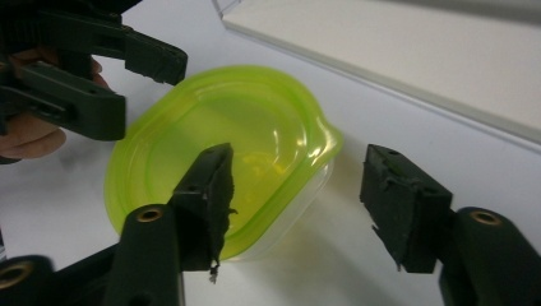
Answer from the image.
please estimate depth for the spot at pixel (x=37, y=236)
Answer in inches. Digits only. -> 8.2
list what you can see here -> Lidded plastic container, black grippers, someone's fingers, white surface, white panel or ledge
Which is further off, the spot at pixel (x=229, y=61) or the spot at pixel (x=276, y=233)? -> spot at pixel (x=229, y=61)
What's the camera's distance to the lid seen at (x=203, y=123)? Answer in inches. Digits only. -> 5.8
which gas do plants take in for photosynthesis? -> Carbon dioxide
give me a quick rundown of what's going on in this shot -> A plastic container with a translucent lime-green lid sits on a white surface, seen past the black gripper jaws in the foreground. Another black gripper comes in from the upper left, with a person's fingers visible behind it. A raised white panel or ledge runs along the upper right.
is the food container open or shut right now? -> Looks shut, lid is on
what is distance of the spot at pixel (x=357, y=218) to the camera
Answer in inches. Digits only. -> 6.0
